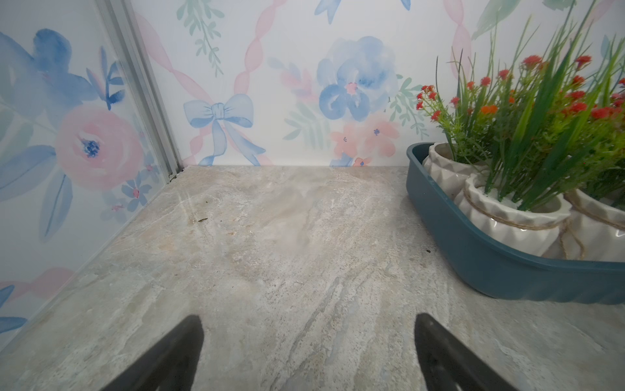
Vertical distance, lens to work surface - 21 cm
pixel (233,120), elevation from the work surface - 8 cm
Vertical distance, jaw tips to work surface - 11 cm
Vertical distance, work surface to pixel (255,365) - 0 cm
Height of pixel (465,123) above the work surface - 13 cm
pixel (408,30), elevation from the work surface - 22 cm
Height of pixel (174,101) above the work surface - 11 cm
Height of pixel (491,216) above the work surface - 7 cm
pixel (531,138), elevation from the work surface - 14 cm
